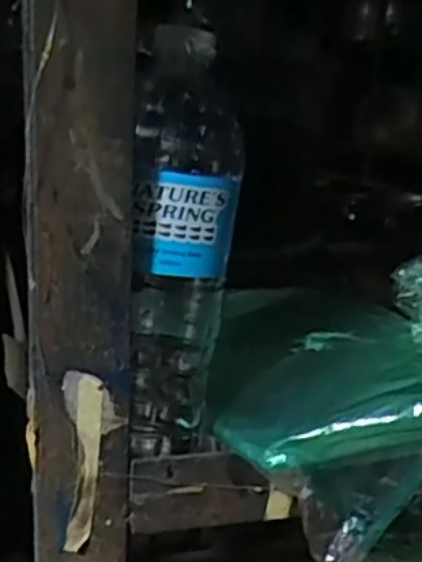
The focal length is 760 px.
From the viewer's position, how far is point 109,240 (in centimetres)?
35.6

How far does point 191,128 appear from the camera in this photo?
40.0 centimetres

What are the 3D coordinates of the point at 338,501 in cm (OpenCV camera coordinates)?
(6.4, 11.1, 37.9)

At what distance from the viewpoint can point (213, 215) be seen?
1.269 ft

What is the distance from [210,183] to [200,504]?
171mm

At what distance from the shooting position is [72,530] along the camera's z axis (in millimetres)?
385

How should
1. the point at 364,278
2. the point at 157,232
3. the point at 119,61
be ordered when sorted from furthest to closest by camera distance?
the point at 364,278
the point at 157,232
the point at 119,61

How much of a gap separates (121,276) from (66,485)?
0.112 meters

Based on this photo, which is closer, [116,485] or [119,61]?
[119,61]

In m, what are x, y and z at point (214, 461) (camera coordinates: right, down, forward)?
(0.002, 0.097, 0.403)

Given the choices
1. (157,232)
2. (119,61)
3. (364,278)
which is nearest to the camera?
(119,61)

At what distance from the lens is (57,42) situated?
330 mm

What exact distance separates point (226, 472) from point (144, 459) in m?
0.048

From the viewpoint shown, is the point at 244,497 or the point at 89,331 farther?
the point at 244,497

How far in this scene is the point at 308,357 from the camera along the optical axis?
1.599 ft

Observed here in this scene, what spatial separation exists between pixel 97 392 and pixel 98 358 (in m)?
0.017

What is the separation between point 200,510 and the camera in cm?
40.7

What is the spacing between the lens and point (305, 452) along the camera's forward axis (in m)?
0.381

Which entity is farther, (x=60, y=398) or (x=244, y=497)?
(x=244, y=497)

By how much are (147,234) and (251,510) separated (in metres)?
0.165

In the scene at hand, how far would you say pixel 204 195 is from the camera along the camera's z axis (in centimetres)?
38.1

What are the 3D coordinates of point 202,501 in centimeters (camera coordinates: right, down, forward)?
(-0.5, 12.0, 40.6)

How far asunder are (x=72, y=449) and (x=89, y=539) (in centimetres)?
5.3
